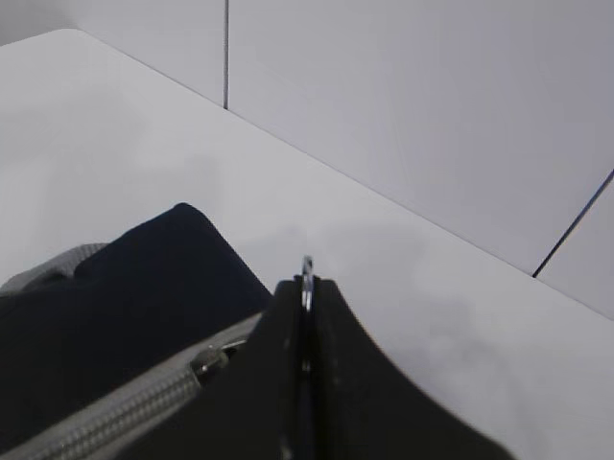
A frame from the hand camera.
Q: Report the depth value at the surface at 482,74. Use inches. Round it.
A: The depth is 15 inches.
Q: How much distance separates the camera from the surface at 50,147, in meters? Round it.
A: 0.52 meters from the camera.
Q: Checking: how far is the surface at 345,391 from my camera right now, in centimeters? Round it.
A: 7 centimeters.
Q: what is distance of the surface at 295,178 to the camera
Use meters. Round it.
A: Roughly 0.53 meters from the viewpoint.
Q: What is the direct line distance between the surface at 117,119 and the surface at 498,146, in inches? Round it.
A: 17 inches
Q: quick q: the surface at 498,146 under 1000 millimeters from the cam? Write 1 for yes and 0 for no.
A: 1
